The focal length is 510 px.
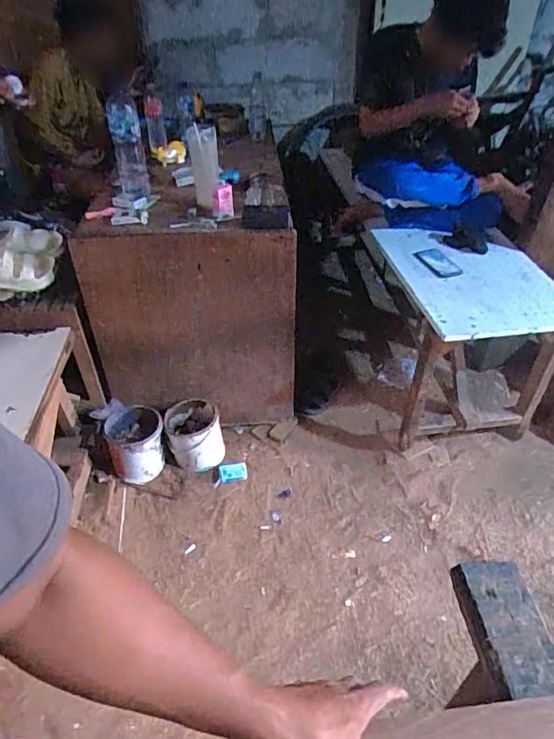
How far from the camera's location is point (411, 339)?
207.3 cm

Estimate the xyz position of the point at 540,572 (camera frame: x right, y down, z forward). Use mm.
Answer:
(760, 585, 1458)

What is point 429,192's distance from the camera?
159.5 cm

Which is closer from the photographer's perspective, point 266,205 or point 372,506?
point 266,205

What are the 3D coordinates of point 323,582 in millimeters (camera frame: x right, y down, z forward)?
(136, 617, 1466)

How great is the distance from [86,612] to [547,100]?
2.349 m

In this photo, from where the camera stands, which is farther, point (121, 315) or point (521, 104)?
point (521, 104)

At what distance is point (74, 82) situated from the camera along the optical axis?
4.890 ft

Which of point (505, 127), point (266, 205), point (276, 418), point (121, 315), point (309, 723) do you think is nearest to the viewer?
point (309, 723)

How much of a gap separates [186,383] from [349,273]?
1209 mm

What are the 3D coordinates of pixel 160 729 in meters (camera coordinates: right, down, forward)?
(-0.272, 0.844, 1.185)

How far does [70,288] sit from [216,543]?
884mm

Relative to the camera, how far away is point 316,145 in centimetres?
198.3

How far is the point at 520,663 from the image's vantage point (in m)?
0.575

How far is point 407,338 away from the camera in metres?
2.064

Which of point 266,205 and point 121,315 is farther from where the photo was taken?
point 121,315

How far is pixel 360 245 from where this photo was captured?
2.393 metres

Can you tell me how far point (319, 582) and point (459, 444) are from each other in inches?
26.97

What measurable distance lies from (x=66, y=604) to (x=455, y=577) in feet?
1.596

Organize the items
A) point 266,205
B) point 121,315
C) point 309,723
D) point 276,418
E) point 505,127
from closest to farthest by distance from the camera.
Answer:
point 309,723 < point 266,205 < point 121,315 < point 276,418 < point 505,127

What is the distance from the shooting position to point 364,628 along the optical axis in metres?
1.364

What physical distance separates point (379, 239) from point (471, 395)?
28.17 inches

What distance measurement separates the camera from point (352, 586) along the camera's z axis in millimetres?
1449
